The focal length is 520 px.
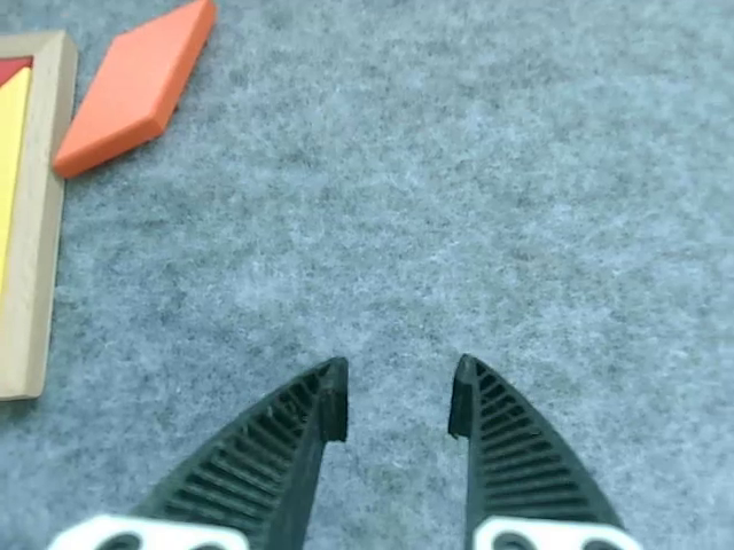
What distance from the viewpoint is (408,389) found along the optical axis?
0.474 ft

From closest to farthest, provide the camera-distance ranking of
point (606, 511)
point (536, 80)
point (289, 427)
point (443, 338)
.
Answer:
point (606, 511), point (289, 427), point (443, 338), point (536, 80)

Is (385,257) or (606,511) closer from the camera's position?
(606,511)

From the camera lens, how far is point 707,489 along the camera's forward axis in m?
0.13

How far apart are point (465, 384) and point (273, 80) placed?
0.394 ft

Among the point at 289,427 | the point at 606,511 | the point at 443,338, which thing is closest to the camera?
the point at 606,511

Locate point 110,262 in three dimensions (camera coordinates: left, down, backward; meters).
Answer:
(0.083, -0.004, -0.159)

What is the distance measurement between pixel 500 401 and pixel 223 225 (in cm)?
10.0

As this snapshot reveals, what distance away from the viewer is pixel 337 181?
16.2 centimetres

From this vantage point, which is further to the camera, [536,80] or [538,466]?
[536,80]

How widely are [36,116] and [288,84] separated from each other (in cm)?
8.0

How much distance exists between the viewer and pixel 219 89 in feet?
0.57

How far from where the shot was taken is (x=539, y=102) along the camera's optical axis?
166mm

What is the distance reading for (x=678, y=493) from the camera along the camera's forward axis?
134 millimetres

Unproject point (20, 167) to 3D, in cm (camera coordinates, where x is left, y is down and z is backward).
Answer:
(11.1, -3.3, -15.9)

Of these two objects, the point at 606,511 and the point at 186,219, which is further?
the point at 186,219

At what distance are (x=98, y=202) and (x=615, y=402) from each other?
0.17 meters

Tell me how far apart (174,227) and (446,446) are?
10.4 centimetres

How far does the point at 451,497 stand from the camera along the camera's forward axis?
137 mm

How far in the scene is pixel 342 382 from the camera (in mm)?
118

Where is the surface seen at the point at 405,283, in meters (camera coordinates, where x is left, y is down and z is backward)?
(-0.007, 0.002, -0.152)

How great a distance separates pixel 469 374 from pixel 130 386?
98 mm

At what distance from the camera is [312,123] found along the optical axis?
0.551 ft
